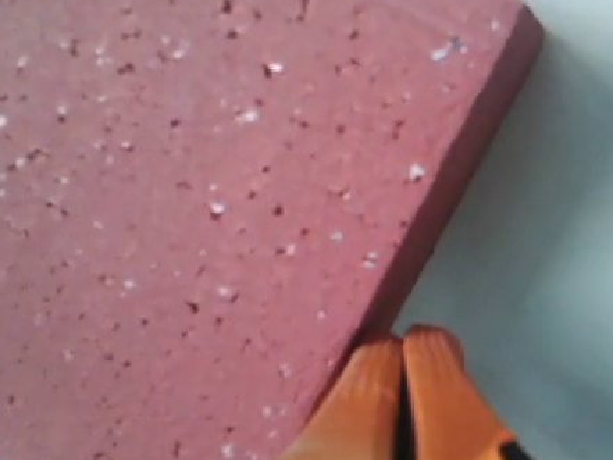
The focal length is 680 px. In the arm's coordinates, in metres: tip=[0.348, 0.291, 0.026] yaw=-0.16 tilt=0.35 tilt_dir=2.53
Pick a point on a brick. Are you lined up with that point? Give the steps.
Brick: at (239, 97)
Spot straight below the gripper: (453, 309)
Gap right in the image ≈ -0.026 m
Gap up in the image ≈ 0.048 m
Image right, in the arm's axes = (cos(yaw), sin(yaw)) = (cos(-0.16), sin(-0.16)) = (0.987, -0.159)
Image up, in the arm's axes = (-sin(yaw), cos(yaw)) = (0.159, 0.987)
Move = gap right · image right + gap up · image up = -0.026 · (0.987, -0.159) + 0.048 · (0.159, 0.987) = (-0.018, 0.052) m
Target = tip + move = (0.348, 0.291) + (-0.018, 0.052) = (0.330, 0.343) m
Length of the move = √((-0.018)² + 0.052²) = 0.055 m
Lined up (within 0.02 m)? 0.055 ≥ 0.02, so no
